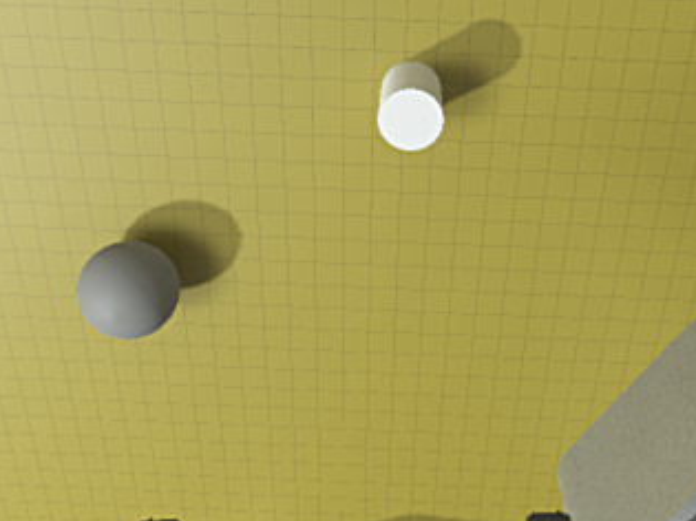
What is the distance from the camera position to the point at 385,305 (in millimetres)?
314

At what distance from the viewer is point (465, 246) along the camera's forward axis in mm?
298

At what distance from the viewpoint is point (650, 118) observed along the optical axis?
267 mm

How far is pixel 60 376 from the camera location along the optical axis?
13.51 inches
